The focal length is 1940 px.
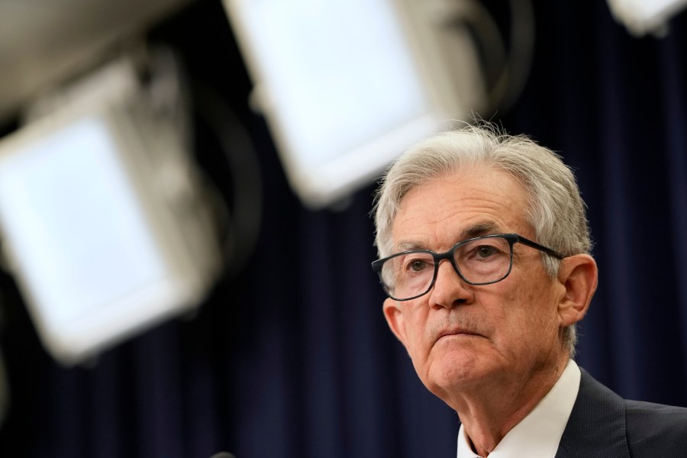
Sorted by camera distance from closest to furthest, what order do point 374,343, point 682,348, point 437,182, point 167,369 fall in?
point 437,182
point 682,348
point 374,343
point 167,369

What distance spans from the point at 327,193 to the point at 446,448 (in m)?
0.84

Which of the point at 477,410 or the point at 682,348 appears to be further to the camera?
the point at 682,348

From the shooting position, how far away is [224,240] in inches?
276

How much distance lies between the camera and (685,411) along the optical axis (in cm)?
273

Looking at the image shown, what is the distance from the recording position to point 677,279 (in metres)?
4.73

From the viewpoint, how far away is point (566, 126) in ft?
17.5

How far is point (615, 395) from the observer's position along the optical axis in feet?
9.69

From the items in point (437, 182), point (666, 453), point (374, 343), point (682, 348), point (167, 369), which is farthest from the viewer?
point (167, 369)

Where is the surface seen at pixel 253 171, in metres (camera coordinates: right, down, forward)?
(-0.33, -0.21, 7.00)

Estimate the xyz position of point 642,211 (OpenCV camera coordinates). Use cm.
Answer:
(76, -4, 493)

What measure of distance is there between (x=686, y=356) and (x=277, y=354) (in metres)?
2.27

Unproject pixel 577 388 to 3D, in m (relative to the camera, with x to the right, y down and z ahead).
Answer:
(0.36, 0.25, 2.99)

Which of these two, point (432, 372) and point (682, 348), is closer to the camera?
point (432, 372)

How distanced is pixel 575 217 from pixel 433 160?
0.25 meters

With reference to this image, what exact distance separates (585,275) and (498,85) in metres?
2.54

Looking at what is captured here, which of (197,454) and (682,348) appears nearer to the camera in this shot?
(682,348)

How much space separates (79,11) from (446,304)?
4536 millimetres

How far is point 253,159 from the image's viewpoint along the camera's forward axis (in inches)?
276

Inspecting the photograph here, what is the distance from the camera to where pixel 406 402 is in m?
5.90

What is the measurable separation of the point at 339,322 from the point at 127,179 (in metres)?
0.86

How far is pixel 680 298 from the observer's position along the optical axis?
4.70m

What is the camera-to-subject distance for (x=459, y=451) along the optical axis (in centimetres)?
314
